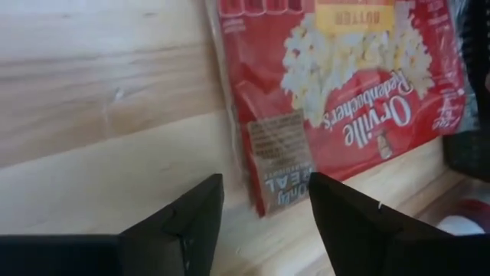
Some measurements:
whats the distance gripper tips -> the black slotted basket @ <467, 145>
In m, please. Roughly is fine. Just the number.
0.19

